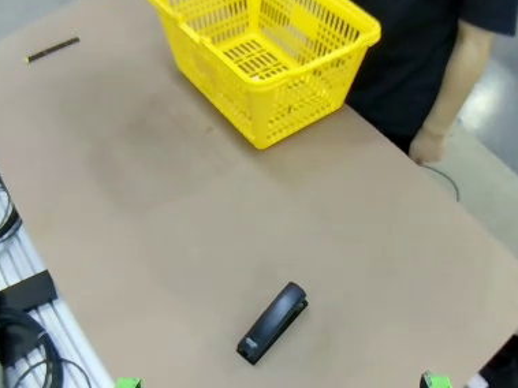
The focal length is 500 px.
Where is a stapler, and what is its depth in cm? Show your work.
Pixel: (274, 324)
Edge pixels: (242, 357), (302, 288)
Size in the image = √((302 - 242)² + (357 - 288)²) = 91 px
Actual size ≈ 11.9 cm
Distance = focal length × actual size / size in the image = 500 × 11.9 / 91 = 65.4 cm
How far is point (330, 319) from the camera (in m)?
0.686
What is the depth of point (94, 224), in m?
0.752
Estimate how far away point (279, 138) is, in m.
0.827
